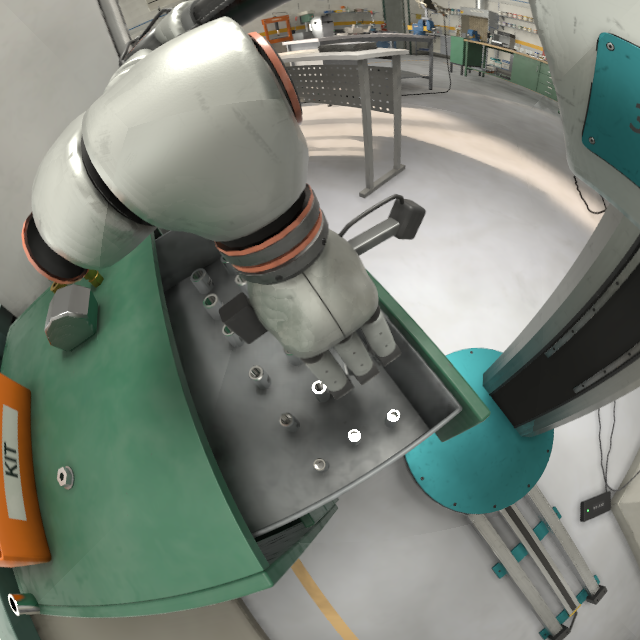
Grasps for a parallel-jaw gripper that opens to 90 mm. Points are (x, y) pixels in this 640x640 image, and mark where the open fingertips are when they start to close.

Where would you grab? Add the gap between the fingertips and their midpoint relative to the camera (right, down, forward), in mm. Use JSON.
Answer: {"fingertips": [[57, 492], [77, 461]], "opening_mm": 57, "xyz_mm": [-266, 166, 180]}

